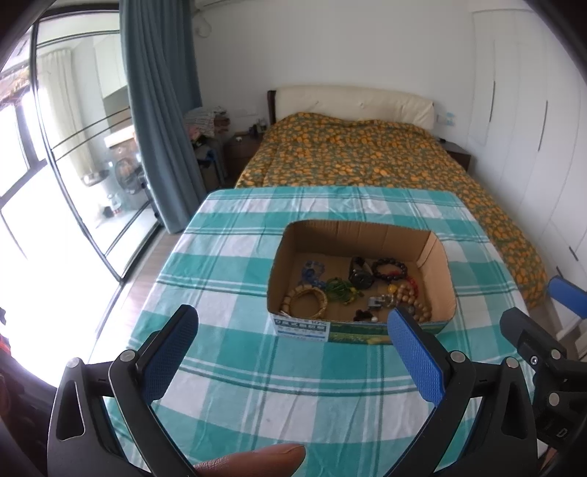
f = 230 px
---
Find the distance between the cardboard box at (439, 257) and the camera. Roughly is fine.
approximately 1 foot

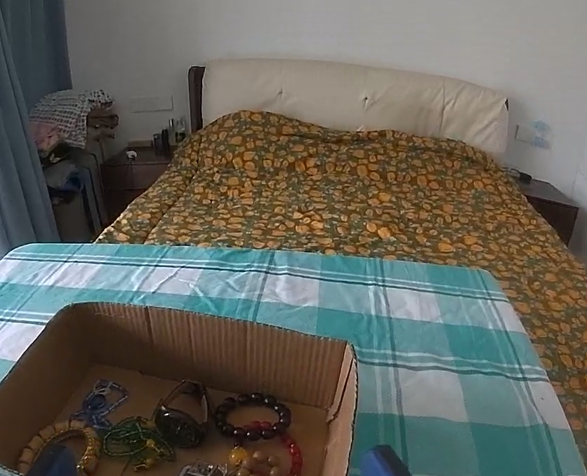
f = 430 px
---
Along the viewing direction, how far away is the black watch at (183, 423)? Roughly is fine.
approximately 1 foot

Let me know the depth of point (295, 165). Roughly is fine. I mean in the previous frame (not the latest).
approximately 5 feet

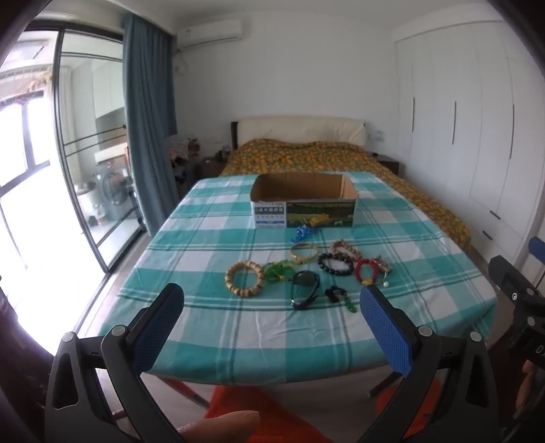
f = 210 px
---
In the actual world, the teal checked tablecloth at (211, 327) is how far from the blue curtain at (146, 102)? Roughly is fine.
approximately 7 feet

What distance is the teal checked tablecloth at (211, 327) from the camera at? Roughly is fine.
approximately 1 foot

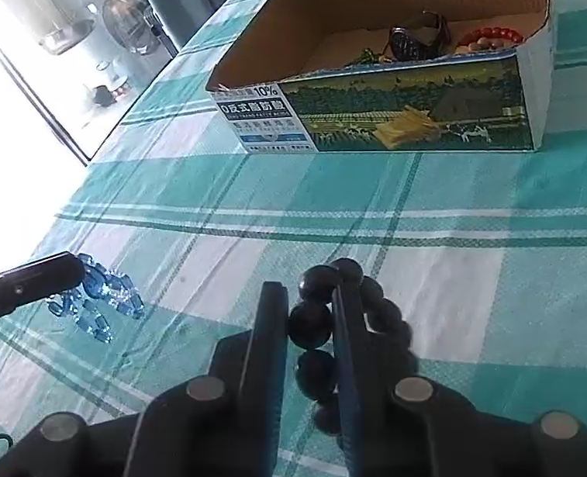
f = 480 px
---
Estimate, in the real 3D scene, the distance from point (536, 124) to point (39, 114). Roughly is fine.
approximately 6 feet

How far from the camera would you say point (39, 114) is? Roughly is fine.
approximately 5 feet

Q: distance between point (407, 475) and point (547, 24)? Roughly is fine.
approximately 1 foot

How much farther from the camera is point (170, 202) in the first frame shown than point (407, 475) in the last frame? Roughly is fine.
5 feet

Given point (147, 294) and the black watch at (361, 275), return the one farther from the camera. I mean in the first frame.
point (147, 294)

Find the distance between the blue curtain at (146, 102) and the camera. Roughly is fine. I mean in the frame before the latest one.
approximately 5 feet

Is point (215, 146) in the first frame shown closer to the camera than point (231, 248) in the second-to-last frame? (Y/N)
N

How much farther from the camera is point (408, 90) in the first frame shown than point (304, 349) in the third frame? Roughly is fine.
5 feet

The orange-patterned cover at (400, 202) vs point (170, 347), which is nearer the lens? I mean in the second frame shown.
point (170, 347)

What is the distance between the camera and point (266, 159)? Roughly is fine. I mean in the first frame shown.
approximately 5 feet

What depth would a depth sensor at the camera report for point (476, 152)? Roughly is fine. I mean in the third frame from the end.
approximately 7 feet

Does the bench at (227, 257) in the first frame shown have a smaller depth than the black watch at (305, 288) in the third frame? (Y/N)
N

